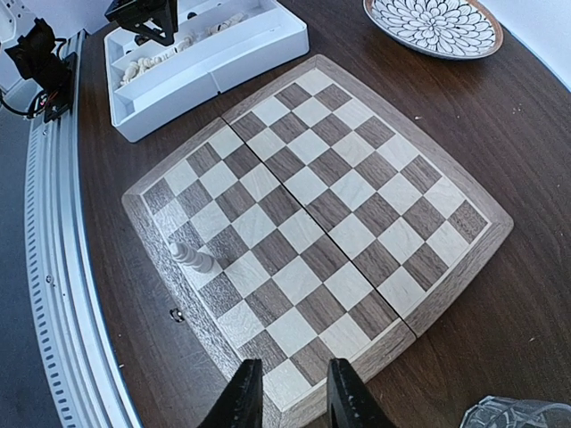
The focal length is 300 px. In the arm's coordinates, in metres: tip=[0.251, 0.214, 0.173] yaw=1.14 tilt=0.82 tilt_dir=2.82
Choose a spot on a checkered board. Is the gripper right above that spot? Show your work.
Checkered board: pixel (334, 227)
Where the gripper would land: (315, 350)
Error right in the picture: about 0.019 m
Error up in the picture: about 0.099 m
Picture right, in the arm's axes = (cos(yaw), sin(yaw)) = (cos(1.14), sin(1.14)) = (0.418, 0.909)
Picture up, in the arm's axes = (-sin(yaw), cos(yaw)) = (-0.909, 0.418)
Move = error right * picture right + error up * picture up = 0.019 * (0.418, 0.909) + 0.099 * (-0.909, 0.418) = (-0.082, 0.059) m
New position = tip + move = (0.251, 0.214) + (-0.082, 0.059) = (0.169, 0.273) m
Length of the move = sqrt((-0.082)^2 + 0.059^2) = 0.101 m
Lined up (within 0.02 m)? 0.101 >= 0.02, so no
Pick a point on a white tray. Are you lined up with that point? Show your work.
White tray: pixel (256, 48)
Where the gripper would land: (315, 350)
Error right in the picture: about -0.053 m
Error up in the picture: about 0.320 m
Picture right, in the arm's axes = (cos(yaw), sin(yaw)) = (cos(1.14), sin(1.14)) = (0.418, 0.909)
Picture up, in the arm's axes = (-sin(yaw), cos(yaw)) = (-0.909, 0.418)
Move = error right * picture right + error up * picture up = -0.053 * (0.418, 0.909) + 0.320 * (-0.909, 0.418) = (-0.313, 0.086) m
New position = tip + move = (0.251, 0.214) + (-0.313, 0.086) = (-0.062, 0.300) m
Length of the move = sqrt((-0.313)^2 + 0.086^2) = 0.325 m
Lined up (within 0.02 m)? 0.325 >= 0.02, so no
